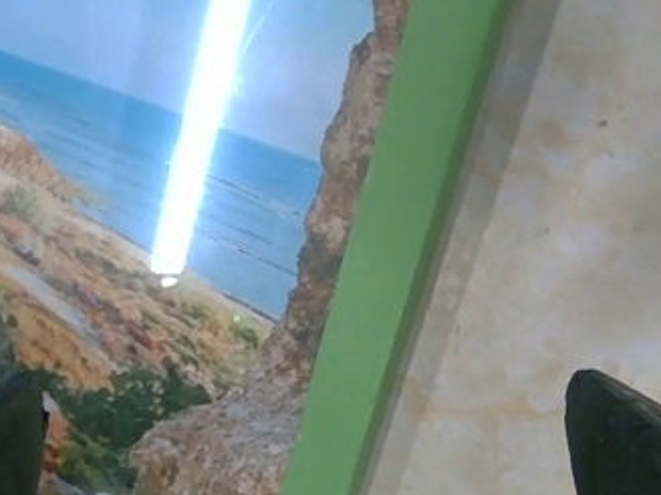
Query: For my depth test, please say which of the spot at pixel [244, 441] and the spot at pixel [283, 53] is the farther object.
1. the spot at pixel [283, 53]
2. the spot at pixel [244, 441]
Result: 2
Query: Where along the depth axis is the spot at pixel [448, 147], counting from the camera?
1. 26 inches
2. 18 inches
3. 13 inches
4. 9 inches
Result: 4
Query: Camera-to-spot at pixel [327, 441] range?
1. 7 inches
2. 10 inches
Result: 2
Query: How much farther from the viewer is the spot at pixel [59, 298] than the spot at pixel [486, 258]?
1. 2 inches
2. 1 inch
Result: 1
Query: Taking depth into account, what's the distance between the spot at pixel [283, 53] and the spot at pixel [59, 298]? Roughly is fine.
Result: 5 inches.
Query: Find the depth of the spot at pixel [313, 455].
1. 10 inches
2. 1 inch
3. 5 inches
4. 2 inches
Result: 1
